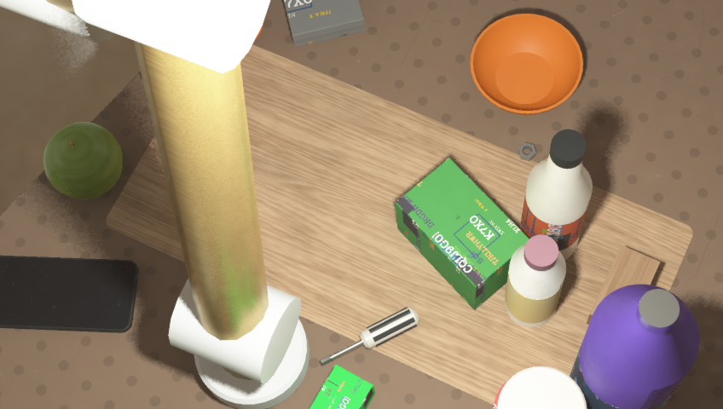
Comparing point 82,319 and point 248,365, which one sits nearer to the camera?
point 248,365

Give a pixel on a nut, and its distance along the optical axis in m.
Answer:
(529, 147), 1.350 m

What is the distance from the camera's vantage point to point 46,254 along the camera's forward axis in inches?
52.95

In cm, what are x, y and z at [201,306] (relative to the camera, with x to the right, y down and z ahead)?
(-13.5, 8.6, 109.1)

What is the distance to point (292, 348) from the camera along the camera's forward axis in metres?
1.26

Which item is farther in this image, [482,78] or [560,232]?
[482,78]

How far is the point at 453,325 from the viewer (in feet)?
4.23

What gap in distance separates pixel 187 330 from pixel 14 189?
733 millimetres

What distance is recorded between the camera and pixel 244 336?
113.0 cm

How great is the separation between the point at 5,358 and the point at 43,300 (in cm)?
6.9

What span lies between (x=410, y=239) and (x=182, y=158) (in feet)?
1.55

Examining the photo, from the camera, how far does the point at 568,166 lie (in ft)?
3.64

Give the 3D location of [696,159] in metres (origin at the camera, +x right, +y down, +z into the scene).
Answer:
(0.348, -0.046, 1.339)

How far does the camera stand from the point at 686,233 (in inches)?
51.60

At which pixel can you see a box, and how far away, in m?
(459,232), 1.244 m

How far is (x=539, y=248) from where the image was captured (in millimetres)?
1147

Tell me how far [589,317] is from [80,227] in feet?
1.75

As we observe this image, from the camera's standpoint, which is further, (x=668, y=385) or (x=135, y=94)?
(x=135, y=94)

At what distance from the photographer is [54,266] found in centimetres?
133.1
